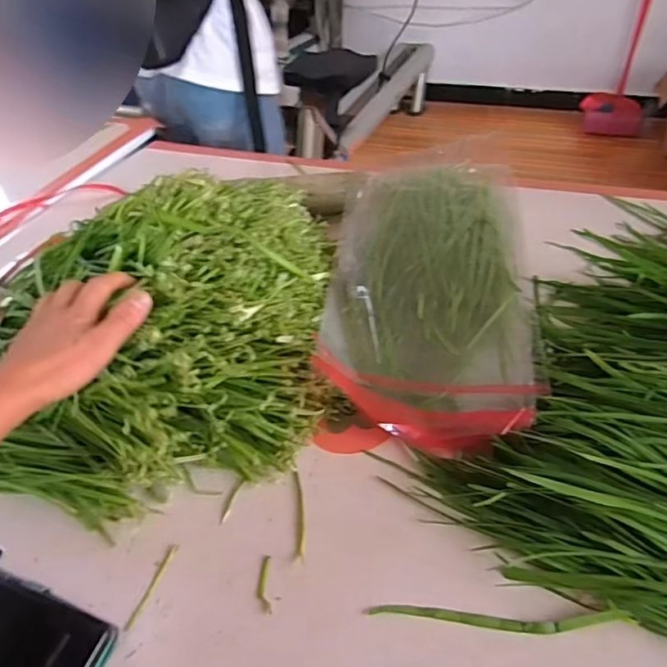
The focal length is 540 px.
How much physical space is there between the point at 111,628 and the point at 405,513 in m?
0.219

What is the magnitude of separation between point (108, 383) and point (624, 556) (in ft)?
1.286

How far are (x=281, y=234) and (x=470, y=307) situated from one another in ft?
0.650

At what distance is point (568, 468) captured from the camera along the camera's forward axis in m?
0.392

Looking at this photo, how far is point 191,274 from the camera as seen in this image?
1.497 feet

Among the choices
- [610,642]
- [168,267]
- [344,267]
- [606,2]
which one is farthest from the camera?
[606,2]

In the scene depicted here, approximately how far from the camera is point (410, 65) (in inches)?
100.51

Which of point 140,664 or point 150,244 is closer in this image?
point 140,664

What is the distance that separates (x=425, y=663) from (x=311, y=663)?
7.5cm

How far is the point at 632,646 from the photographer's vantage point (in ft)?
1.066

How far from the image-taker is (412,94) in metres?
2.594

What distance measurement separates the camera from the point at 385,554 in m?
0.392

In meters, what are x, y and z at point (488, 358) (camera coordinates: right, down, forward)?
(0.141, 0.023, 0.473)

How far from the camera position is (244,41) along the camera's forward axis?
974mm

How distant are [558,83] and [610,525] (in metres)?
2.578

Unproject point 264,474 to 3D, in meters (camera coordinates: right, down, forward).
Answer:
(-0.055, 0.120, 0.451)

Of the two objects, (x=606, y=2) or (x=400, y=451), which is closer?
(x=400, y=451)

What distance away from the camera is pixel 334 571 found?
388 millimetres

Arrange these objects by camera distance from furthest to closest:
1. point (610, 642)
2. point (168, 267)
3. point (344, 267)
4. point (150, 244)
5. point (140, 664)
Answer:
point (344, 267) → point (150, 244) → point (168, 267) → point (140, 664) → point (610, 642)

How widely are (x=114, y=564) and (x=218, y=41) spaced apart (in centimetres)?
89.3

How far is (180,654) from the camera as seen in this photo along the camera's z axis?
36.4 centimetres

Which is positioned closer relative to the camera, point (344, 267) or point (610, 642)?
point (610, 642)

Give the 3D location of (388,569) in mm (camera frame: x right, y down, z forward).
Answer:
(42, 173, 385)
